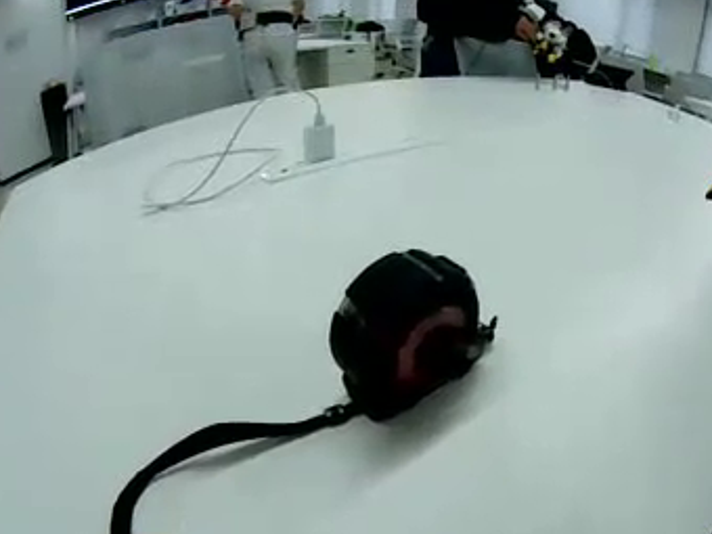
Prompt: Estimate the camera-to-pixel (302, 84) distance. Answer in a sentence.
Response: Pixel (302, 84) sits 122.3 inches from the camera.

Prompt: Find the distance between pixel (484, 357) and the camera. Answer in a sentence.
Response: Pixel (484, 357) sits 11.2 inches from the camera.

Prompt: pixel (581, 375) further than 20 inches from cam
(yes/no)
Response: no

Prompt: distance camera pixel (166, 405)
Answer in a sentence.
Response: Seen from the camera, pixel (166, 405) lies at a depth of 10.5 inches.

